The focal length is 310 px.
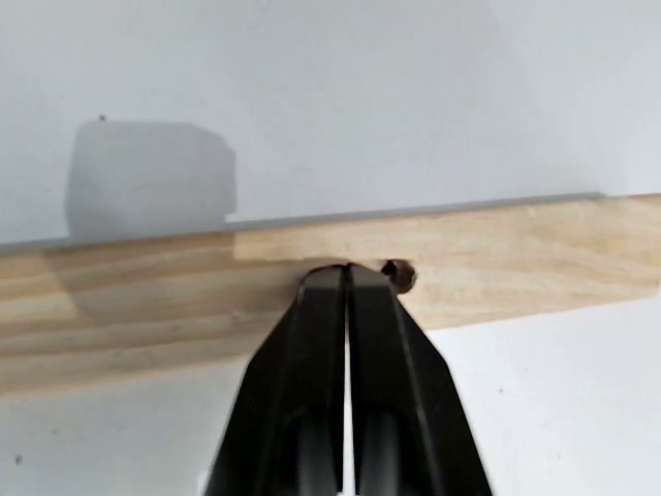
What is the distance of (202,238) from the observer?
0.305ft

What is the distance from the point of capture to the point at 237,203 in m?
0.10

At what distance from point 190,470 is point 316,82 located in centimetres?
12.7

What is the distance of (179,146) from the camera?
9.6 cm

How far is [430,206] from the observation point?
0.11 metres

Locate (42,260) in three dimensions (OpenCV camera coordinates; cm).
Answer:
(-7.9, 0.0, 8.5)

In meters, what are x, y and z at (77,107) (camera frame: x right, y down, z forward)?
(-0.075, -0.045, 0.091)

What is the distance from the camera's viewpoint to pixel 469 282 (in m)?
0.11

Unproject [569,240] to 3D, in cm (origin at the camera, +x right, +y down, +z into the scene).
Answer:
(8.8, -0.8, 11.8)

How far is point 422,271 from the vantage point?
10.7 centimetres

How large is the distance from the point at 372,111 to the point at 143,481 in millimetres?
134

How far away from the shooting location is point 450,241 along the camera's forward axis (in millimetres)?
108

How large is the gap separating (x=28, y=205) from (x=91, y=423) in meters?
0.07

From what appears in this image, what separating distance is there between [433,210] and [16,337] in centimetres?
13.0

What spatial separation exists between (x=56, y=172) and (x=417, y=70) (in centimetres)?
11.8

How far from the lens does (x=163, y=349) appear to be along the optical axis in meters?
0.09

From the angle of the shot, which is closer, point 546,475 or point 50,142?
point 50,142

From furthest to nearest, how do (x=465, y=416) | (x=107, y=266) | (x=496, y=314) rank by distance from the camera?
1. (x=496, y=314)
2. (x=107, y=266)
3. (x=465, y=416)

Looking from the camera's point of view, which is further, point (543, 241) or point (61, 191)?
point (543, 241)

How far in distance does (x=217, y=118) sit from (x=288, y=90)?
0.081ft

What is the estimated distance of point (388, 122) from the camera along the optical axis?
108 millimetres

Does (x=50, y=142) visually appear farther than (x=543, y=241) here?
No

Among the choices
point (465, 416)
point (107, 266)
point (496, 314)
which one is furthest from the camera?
point (496, 314)
